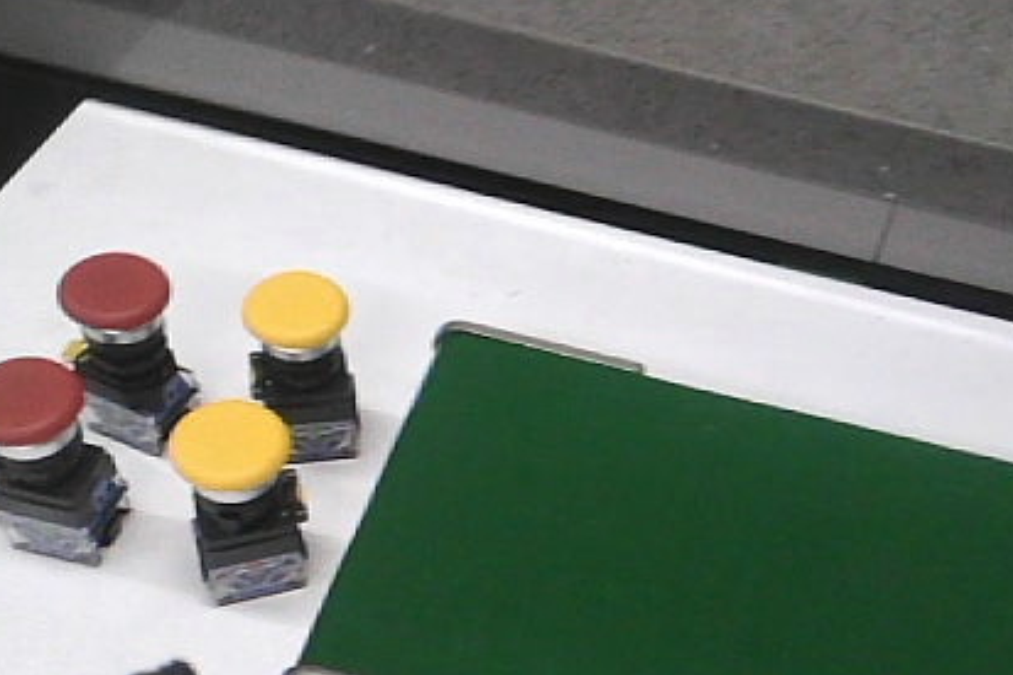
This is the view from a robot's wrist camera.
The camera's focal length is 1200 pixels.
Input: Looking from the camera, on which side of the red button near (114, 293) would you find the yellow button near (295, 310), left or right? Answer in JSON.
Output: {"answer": "right"}
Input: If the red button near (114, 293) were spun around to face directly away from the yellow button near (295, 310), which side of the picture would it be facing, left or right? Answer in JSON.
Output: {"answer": "left"}
